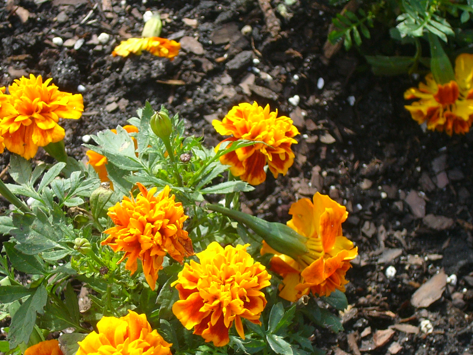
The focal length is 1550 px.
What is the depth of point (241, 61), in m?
1.026
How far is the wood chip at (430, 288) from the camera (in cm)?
84.8
